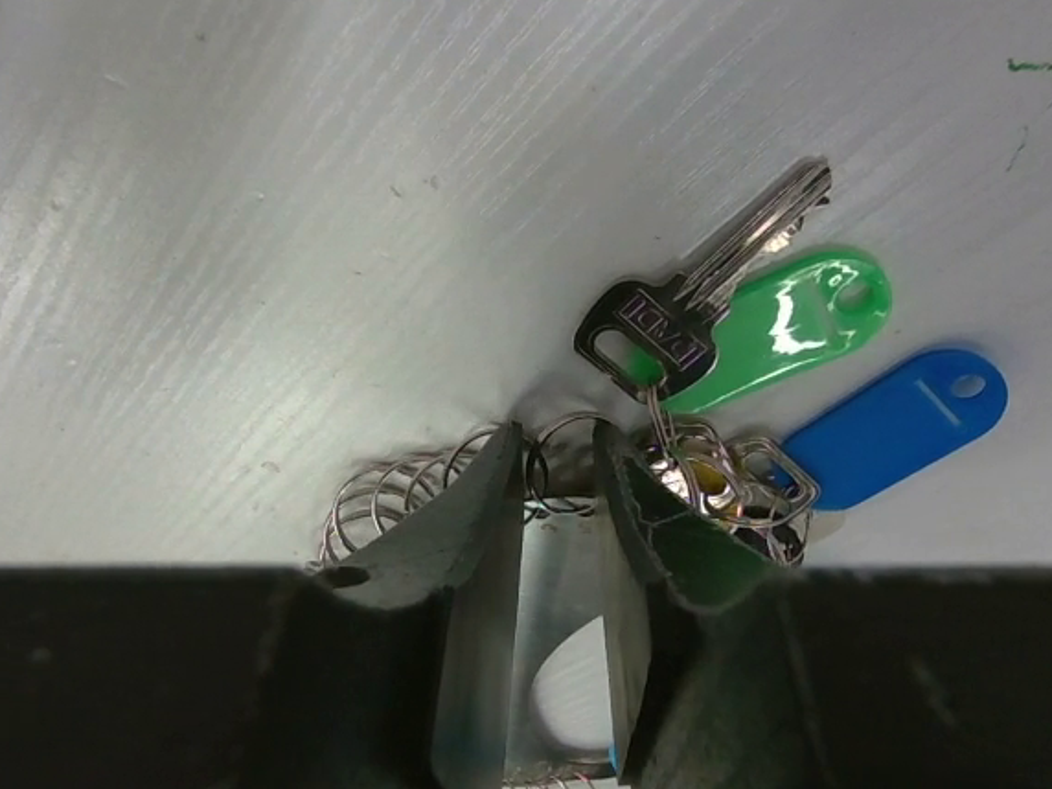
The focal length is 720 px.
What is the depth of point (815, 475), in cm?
15.4
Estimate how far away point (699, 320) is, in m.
0.130
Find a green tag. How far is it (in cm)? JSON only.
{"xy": [808, 313], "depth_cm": 12.9}
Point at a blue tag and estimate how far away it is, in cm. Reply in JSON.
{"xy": [942, 400], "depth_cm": 13.9}
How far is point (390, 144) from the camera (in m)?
0.111
